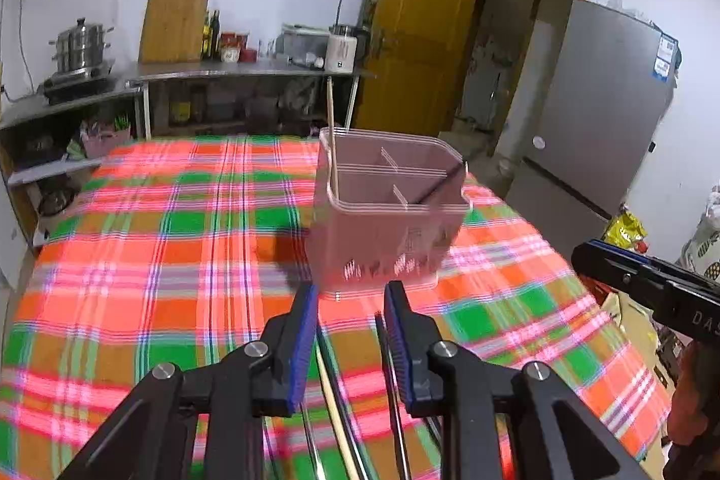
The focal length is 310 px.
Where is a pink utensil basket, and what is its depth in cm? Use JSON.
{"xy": [369, 238], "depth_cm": 28.1}
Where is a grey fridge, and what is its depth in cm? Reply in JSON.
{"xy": [608, 99], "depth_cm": 82.1}
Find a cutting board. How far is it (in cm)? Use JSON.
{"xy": [178, 3], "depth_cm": 108.9}
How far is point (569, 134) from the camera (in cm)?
100.0
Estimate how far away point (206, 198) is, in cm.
39.2
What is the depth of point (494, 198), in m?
0.561
